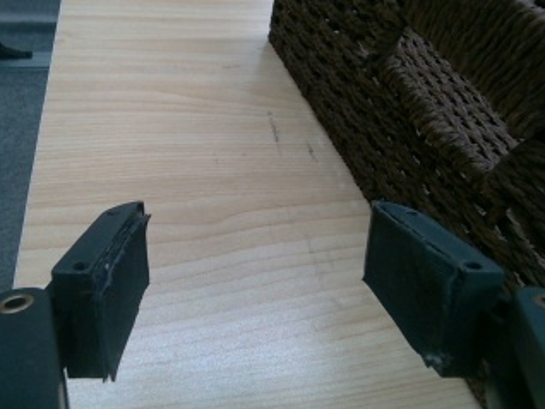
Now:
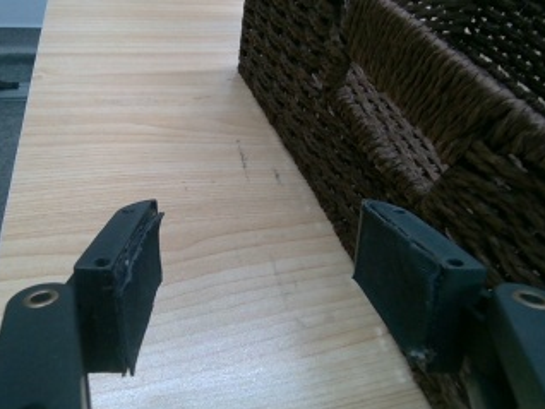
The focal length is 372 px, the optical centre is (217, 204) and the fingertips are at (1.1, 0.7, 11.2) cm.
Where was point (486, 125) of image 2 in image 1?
out of view
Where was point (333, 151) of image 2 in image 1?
[376, 125]
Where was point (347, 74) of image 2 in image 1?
[398, 43]
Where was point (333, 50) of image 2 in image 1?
[386, 14]
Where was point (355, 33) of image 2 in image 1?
out of view
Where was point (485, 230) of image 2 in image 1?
out of view
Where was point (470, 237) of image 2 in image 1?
[540, 219]
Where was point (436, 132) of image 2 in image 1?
[510, 103]
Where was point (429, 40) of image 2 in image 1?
out of view
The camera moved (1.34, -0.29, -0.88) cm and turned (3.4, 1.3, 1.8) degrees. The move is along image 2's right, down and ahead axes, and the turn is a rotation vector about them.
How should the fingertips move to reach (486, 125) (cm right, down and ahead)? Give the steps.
Same point in image 1: out of view, so can't triangulate
Depth ≈ 11.7 cm
Right of the camera = (x - centre x) × depth / focal length = (486 - 217) × 11.7 / 372 = 8.5 cm
Down from the camera = (y - centre y) × depth / focal length = (125 - 204) × 11.7 / 372 = -2.5 cm
From the fingertips = (right, down, depth) - fingertips = (8.5, -2.5, 11.7) - (1.1, 0.7, 11.2) = (7.4, -3.2, 0.5) cm
Between the fingers? no
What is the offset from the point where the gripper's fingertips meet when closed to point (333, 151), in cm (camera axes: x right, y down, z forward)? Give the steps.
Same point in image 1: (376, 125)
Lens distortion: small
Without the rotation = (376, 125) rotated by (-3.4, -1.3, -1.8) degrees = (362, 144)
Disparity in x = 362 - 333 = 29 px
Pixels from centre = 362 - 217 = 145 px
Depth = (focal length × move right - pixels from centre × move ahead) / disparity = (372 × 1.34 - 145 × (-0.88)) / 29 = (498.48 - (-127.6)) / 29 = 626.08 / 29 = 21.6 cm
Right of the camera = (x - centre x) × depth / focal length = (333 - 217) × 21.6 / 372 = 6.7 cm
Down from the camera = (y - centre y) × depth / focal length = (151 - 204) × 21.6 / 372 = -3.1 cm
From the fingertips = (right, down, depth) - fingertips = (6.7, -3.1, 21.6) - (1.1, 0.7, 11.2) = (5.6, -3.8, 10.4) cm
Between the fingers? no
